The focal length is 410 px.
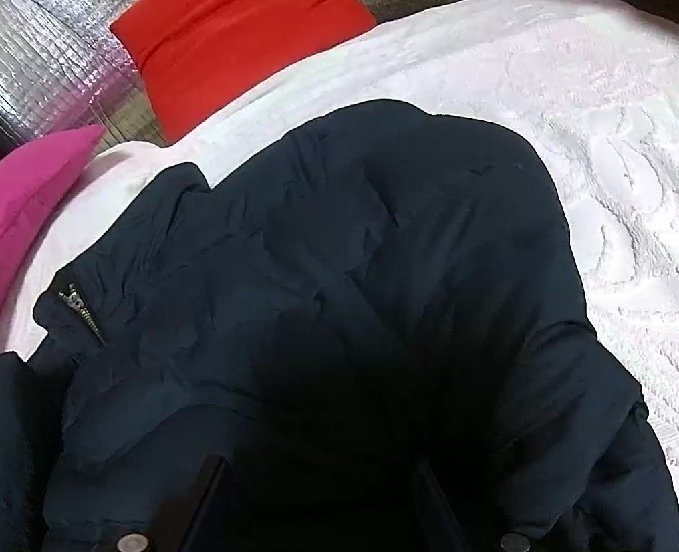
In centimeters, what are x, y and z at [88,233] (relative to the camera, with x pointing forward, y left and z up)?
(45.5, 31.6, 6.8)

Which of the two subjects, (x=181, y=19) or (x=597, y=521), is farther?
(x=181, y=19)

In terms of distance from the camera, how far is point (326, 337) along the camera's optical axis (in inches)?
5.78

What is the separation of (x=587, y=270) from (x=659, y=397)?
64 mm

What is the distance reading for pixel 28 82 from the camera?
0.665m

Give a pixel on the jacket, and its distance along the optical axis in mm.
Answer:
(345, 288), 154 mm

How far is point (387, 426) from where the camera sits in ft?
0.404

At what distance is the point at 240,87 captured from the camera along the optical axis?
572 mm

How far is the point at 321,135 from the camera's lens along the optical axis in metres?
0.222

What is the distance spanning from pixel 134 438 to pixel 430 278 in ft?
0.470

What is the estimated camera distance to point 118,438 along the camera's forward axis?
0.521 feet

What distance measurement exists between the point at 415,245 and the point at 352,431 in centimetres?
6.6

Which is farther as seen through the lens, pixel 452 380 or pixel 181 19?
pixel 181 19

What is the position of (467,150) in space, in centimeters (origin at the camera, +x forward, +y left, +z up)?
(15.5, -5.1, 5.2)

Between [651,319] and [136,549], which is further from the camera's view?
[651,319]

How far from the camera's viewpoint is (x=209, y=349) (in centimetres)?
16.9

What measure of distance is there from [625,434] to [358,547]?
0.288 ft

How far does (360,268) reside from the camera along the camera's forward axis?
0.154 meters
